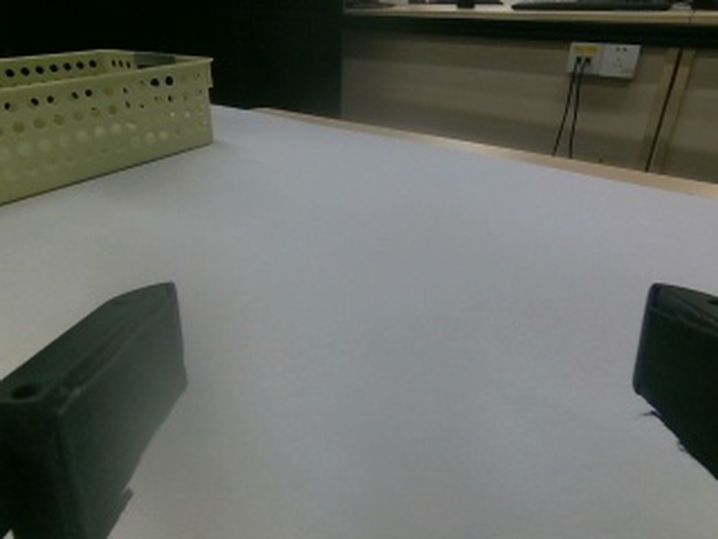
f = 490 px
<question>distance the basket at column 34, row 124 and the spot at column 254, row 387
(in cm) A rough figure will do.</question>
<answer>Around 31 cm, point to point.</answer>
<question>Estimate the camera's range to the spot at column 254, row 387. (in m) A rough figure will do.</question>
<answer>About 0.20 m from the camera.</answer>
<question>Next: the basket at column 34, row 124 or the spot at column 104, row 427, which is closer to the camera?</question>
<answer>That's the spot at column 104, row 427.</answer>
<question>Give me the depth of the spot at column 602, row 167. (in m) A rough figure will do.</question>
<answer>That's 0.49 m.</answer>
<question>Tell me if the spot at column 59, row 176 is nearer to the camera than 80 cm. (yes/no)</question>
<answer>Yes</answer>
